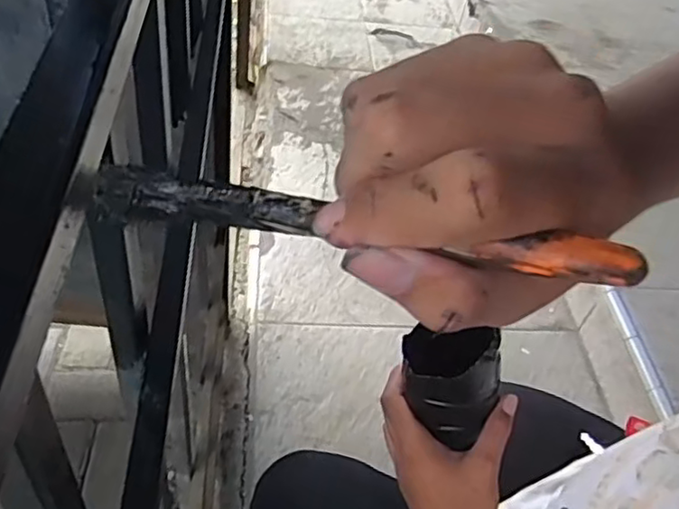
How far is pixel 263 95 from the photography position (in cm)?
159.3

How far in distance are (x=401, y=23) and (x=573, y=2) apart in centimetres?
50.3

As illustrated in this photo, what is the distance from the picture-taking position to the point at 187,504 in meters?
0.67

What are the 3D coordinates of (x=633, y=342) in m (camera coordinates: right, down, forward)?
(0.470, 0.141, 1.025)

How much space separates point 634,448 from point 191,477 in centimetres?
45.8

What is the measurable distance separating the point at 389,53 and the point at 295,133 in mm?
467

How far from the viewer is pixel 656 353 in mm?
1001

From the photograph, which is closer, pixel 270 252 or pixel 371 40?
pixel 270 252

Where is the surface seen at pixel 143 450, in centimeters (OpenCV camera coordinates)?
(-8.7, 8.7, 28.3)

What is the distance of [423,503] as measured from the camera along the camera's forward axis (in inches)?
20.64

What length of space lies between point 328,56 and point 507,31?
0.48 metres

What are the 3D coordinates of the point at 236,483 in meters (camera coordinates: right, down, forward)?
(-0.146, 0.324, 0.905)

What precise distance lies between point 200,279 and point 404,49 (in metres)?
1.22

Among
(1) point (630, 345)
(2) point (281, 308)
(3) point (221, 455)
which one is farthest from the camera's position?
(2) point (281, 308)

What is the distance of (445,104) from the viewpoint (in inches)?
6.27

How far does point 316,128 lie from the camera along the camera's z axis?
1.51 meters

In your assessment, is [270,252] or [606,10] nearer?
[270,252]

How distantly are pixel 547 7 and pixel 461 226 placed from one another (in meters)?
1.90

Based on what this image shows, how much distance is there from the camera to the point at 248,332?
109.3cm

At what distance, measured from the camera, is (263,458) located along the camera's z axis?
0.94 metres

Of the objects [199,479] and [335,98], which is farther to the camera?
[335,98]

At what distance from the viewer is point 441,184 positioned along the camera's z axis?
142 millimetres

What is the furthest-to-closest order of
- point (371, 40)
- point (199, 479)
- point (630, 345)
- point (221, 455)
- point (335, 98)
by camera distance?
point (371, 40), point (335, 98), point (630, 345), point (221, 455), point (199, 479)
